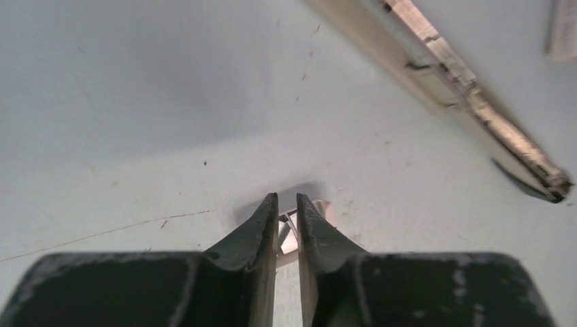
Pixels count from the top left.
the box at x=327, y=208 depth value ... 0.210 m
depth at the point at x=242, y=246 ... 0.081 m
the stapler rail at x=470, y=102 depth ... 0.198 m
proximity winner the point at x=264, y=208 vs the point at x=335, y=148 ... the point at x=264, y=208
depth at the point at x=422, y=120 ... 0.221 m
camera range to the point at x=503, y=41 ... 0.229 m
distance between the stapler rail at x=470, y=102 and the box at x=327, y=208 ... 0.122 m
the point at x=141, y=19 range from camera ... 0.159 m
